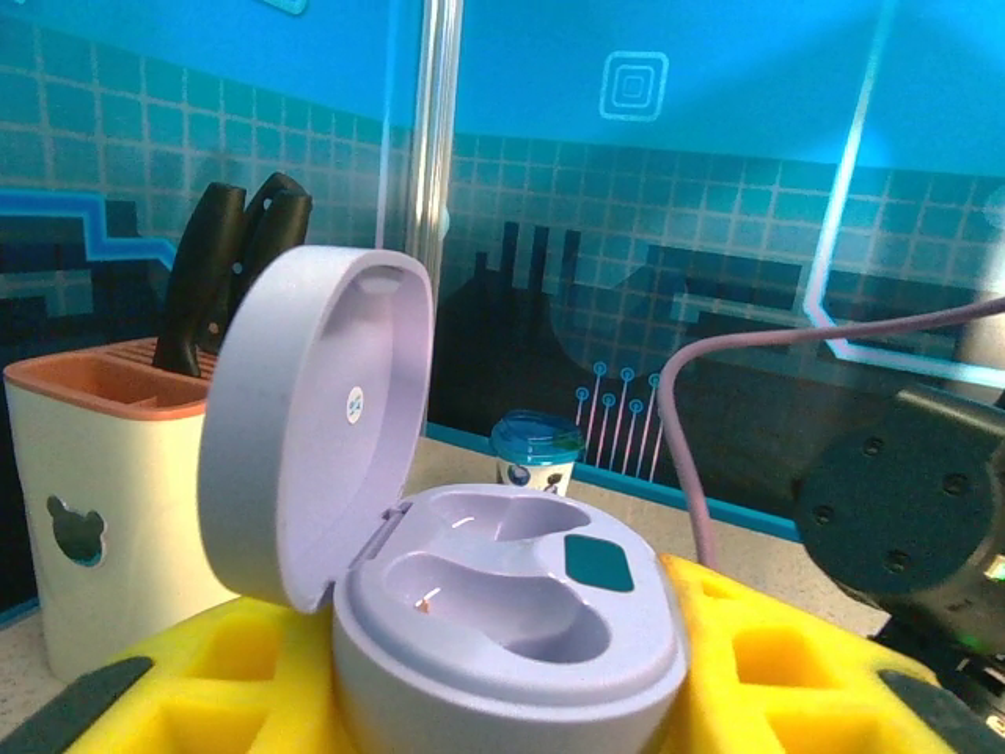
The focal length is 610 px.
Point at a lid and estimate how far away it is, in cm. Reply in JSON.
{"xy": [314, 417], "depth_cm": 7.3}
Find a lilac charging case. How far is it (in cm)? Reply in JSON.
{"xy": [503, 613], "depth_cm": 6.9}
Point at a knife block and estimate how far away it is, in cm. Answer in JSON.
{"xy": [110, 503], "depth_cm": 32.5}
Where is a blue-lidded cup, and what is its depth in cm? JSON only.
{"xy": [537, 453], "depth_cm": 57.9}
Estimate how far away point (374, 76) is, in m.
0.720
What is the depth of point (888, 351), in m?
0.668
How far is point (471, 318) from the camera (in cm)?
86.9
